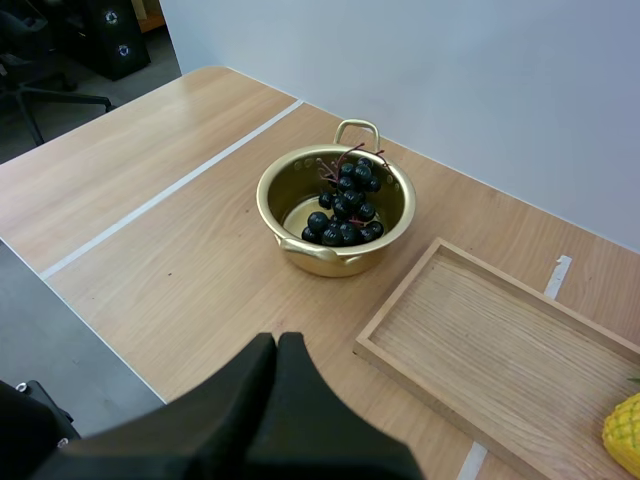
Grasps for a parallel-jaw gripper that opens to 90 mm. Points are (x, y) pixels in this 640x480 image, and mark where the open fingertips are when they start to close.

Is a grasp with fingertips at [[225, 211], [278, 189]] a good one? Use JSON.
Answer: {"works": false, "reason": "finger_hits_object"}

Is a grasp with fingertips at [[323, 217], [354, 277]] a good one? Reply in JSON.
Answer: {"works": true}

